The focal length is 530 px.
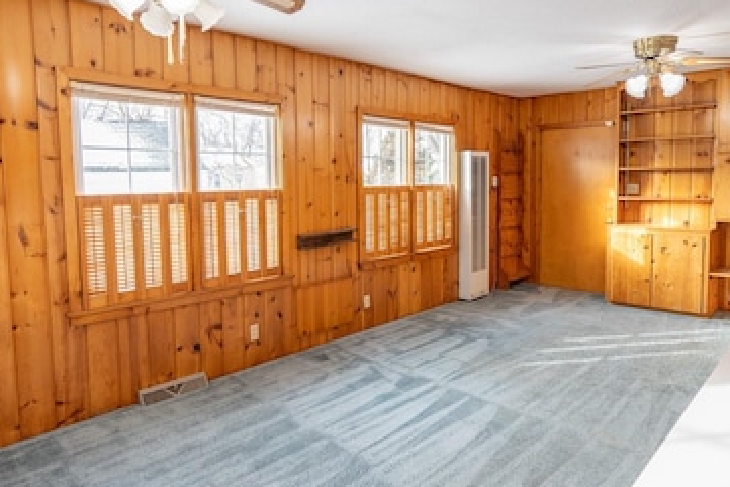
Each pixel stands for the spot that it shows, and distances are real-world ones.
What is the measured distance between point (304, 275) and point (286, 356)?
2.09 feet

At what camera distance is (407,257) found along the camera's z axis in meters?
5.18

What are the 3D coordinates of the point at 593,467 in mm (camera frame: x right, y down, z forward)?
(1076, 1052, 2566)

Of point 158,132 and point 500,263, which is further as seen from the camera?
point 500,263

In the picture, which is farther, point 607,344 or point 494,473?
point 607,344

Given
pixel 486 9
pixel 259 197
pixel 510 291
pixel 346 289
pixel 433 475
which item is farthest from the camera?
pixel 510 291

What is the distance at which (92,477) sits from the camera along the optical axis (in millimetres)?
2529

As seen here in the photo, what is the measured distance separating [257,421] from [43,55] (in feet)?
7.63

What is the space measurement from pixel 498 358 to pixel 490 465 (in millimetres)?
1494

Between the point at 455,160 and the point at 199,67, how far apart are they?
10.1 feet

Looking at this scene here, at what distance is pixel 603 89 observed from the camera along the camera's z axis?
5.83m

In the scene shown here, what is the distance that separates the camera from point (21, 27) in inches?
106

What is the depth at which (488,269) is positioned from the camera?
6097 mm

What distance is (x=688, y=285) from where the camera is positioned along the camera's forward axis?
5168 millimetres

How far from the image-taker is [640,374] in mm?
3694

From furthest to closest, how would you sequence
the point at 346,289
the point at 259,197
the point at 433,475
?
the point at 346,289 > the point at 259,197 > the point at 433,475

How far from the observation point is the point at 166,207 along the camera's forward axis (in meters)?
3.32

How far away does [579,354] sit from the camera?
13.5ft

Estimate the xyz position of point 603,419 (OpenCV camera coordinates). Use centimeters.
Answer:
(134, 98, 304)

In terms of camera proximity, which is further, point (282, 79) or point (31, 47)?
point (282, 79)

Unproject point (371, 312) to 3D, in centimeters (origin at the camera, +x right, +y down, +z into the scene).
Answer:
(5, 61, 486)

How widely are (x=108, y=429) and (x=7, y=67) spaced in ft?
6.60

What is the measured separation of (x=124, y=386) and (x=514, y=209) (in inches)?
191
